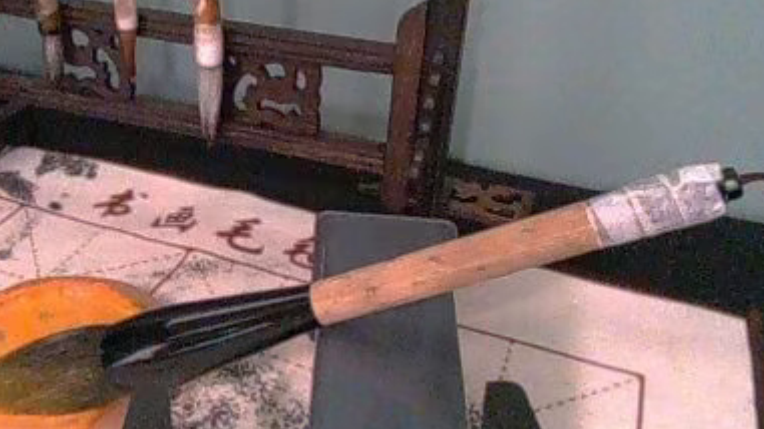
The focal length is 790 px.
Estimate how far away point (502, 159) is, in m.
0.46
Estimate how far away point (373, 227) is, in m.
0.28
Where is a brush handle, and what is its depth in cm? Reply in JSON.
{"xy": [664, 203], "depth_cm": 19.6}
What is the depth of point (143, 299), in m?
0.32
